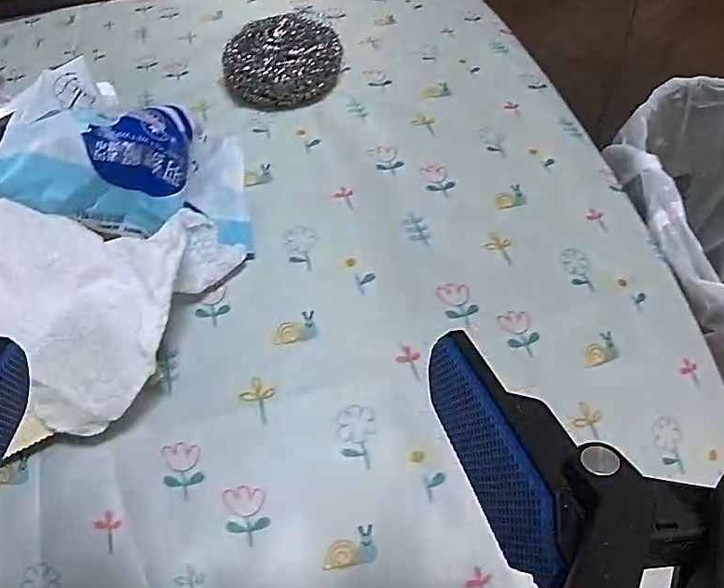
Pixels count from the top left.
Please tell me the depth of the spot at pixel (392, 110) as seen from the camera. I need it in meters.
0.340
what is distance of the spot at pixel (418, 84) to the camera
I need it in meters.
0.358
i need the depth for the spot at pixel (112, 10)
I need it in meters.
0.416
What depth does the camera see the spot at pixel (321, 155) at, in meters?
0.313
